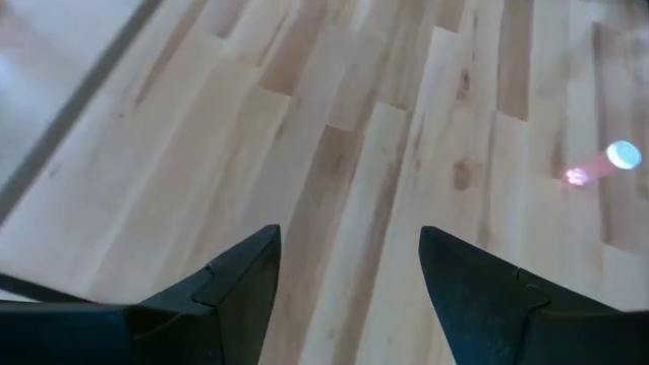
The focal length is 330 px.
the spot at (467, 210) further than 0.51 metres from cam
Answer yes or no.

no

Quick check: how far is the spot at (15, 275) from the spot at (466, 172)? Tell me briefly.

Estimated: 0.405 metres.

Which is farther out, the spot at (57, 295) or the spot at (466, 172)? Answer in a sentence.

It would be the spot at (466, 172).

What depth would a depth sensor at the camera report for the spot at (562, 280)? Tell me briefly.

Estimated at 0.309 metres.

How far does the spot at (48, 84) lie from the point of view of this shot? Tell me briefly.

0.157 metres or so.

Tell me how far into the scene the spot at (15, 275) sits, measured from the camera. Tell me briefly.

Looks like 0.254 metres.

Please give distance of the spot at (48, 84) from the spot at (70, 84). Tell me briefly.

About 0.010 metres, straight-line.

